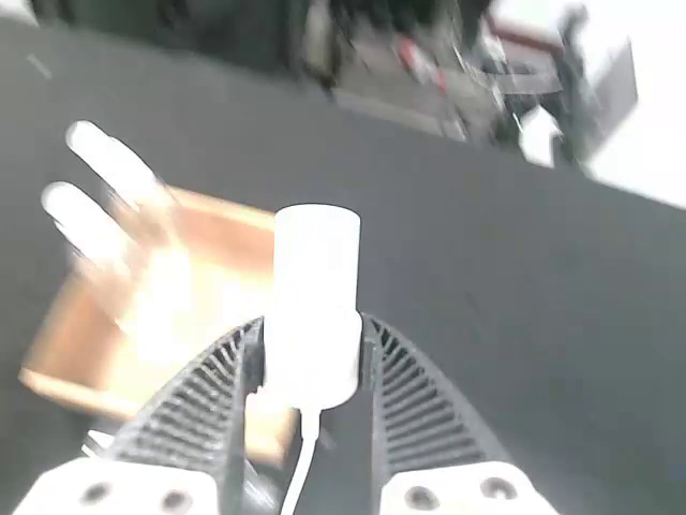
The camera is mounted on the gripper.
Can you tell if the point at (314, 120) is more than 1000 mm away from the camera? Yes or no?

no

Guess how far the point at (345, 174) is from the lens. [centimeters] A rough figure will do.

approx. 44 cm

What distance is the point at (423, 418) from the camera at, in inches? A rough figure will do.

approx. 4 in

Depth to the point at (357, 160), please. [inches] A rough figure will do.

approx. 18 in

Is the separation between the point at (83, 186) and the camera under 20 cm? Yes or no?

no

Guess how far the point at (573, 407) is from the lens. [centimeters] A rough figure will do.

approx. 35 cm

